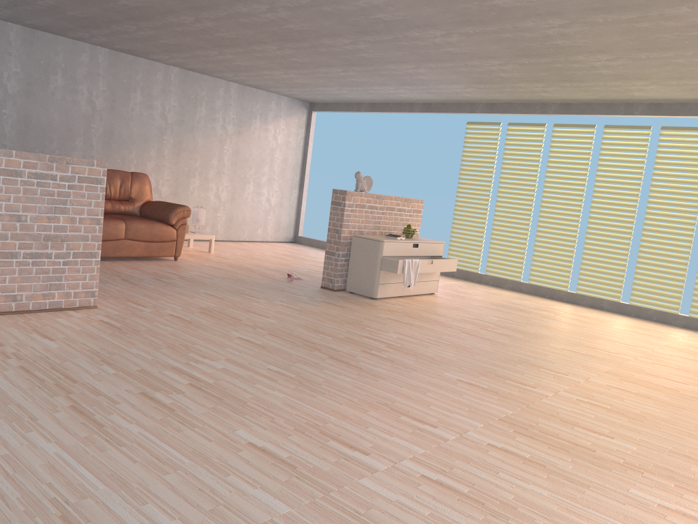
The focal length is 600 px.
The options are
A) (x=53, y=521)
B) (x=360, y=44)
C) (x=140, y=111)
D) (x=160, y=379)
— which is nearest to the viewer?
(x=53, y=521)

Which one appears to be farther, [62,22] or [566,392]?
[62,22]

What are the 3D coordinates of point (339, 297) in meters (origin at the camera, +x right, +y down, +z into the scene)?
(-0.10, 0.36, 6.00)

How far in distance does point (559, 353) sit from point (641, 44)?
2.50m

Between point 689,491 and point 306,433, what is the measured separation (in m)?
1.63

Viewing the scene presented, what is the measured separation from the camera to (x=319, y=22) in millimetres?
5249

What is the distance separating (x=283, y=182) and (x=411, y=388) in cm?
743

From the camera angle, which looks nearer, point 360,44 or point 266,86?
point 360,44

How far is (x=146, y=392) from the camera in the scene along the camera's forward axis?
9.47 feet

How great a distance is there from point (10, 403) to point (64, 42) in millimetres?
6148

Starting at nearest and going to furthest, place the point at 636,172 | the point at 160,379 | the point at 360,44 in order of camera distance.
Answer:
1. the point at 160,379
2. the point at 360,44
3. the point at 636,172

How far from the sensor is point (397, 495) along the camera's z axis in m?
2.20

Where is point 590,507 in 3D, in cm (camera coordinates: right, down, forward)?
(91, 93, 229)

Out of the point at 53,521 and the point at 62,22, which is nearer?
the point at 53,521

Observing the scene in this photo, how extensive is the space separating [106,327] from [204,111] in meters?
5.76

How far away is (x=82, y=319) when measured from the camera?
4.04 meters

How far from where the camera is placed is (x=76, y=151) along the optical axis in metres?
7.69

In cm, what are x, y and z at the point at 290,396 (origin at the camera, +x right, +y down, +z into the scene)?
(-30, 68, 308)

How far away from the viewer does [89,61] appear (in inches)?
300

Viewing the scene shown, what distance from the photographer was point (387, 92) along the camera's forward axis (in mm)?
8455

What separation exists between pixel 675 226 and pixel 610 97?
5.36 ft

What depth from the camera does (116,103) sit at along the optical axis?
7.97m

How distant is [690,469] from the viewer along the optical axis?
2770mm
